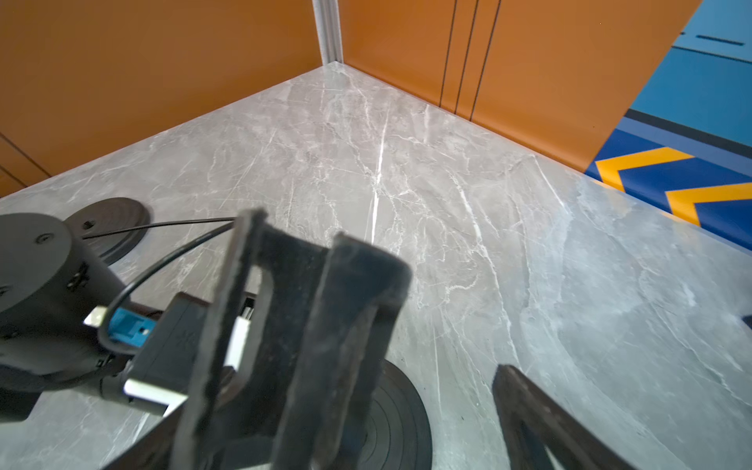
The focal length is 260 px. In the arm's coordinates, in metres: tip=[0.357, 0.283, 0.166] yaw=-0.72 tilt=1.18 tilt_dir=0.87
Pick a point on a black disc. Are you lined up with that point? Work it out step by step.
Black disc: at (118, 212)
Where the gripper would land if it went straight down: (377, 429)
Gap right in the picture ~ -0.341 m
Gap up in the picture ~ 0.217 m
Picture right, in the arm's axes = (cos(yaw), sin(yaw)) = (cos(-0.72), sin(-0.72)) = (0.752, -0.659)
Picture up, in the arm's axes = (-sin(yaw), cos(yaw)) = (0.659, 0.752)
Move = gap right * picture right + gap up * picture up = -0.341 * (0.752, -0.659) + 0.217 * (0.659, 0.752) = (-0.113, 0.388) m
New position = tip + move = (0.357, 0.283) + (-0.113, 0.388) = (0.244, 0.671) m
Distance to move = sqrt((-0.113)**2 + 0.388**2) = 0.404 m
Lined up (within 0.02 m)? 0.404 >= 0.02, so no
